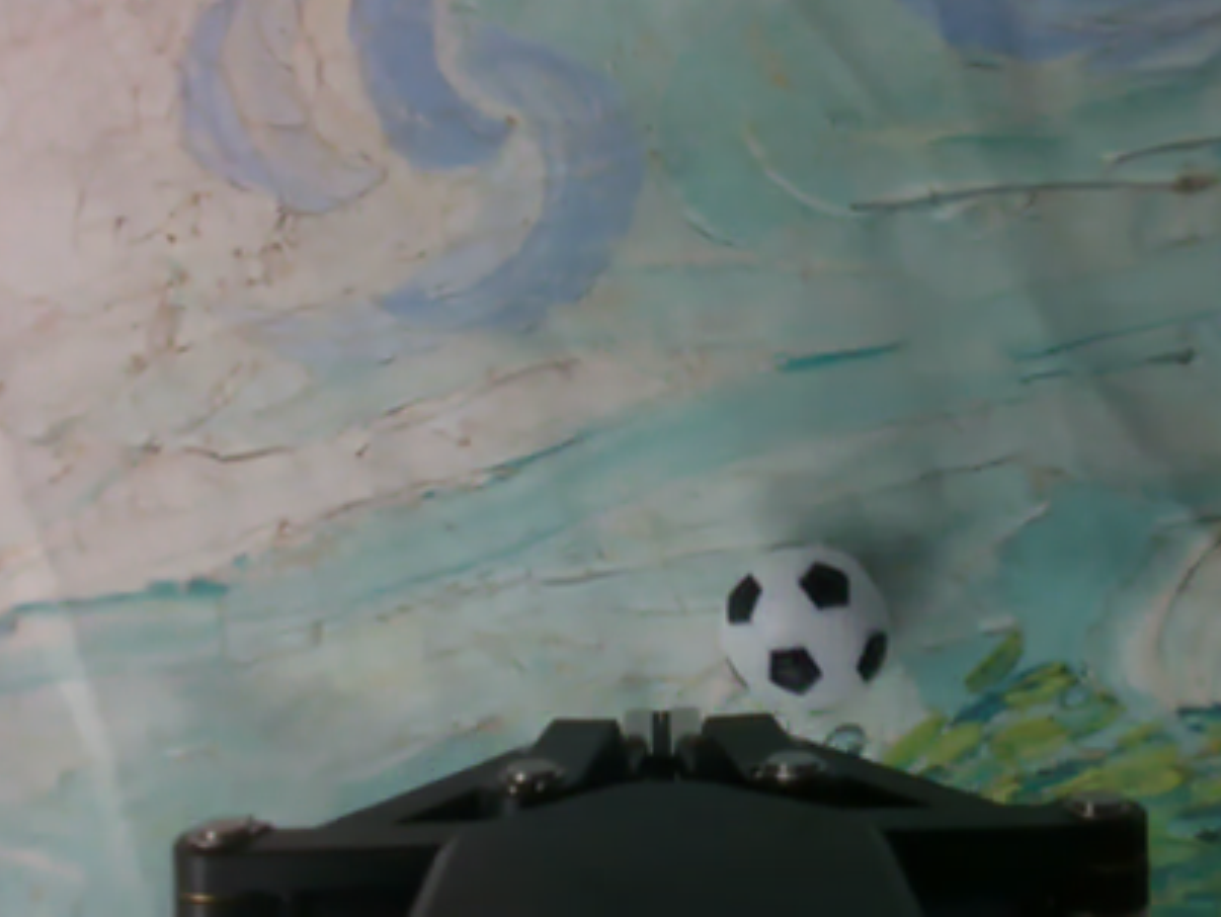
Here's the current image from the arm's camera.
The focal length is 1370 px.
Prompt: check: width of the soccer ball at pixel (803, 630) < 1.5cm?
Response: no

